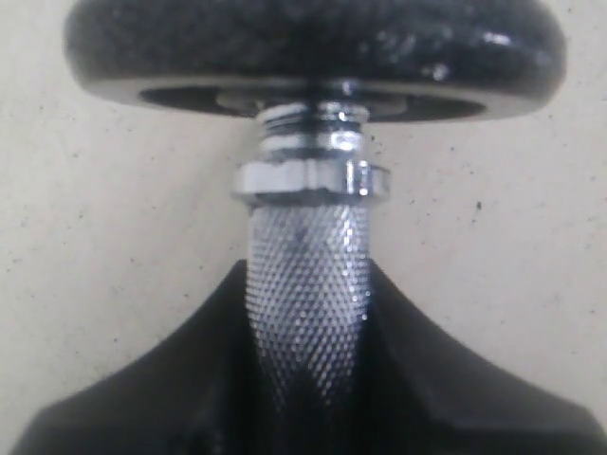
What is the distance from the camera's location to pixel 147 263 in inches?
5.80

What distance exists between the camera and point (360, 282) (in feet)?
0.307

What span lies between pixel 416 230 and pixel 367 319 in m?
0.054

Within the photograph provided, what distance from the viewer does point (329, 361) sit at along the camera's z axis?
0.291ft

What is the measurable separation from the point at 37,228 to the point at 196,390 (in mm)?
112

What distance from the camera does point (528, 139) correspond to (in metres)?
0.140

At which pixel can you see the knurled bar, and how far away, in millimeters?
(308, 275), 89 millimeters

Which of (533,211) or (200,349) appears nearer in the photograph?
(200,349)

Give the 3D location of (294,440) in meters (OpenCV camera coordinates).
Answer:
(-0.001, 0.044, 0.089)

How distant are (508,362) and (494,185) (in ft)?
0.168

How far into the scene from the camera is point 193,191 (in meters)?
0.148

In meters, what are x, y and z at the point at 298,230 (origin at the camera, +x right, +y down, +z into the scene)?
(-0.001, 0.005, 0.089)

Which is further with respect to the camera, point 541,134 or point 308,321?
point 541,134

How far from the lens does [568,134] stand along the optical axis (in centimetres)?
13.9

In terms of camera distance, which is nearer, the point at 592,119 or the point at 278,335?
the point at 278,335

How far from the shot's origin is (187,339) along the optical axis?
8.3cm

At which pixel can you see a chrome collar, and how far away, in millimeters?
(313, 181), 86 millimeters

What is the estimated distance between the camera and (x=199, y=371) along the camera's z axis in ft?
0.235
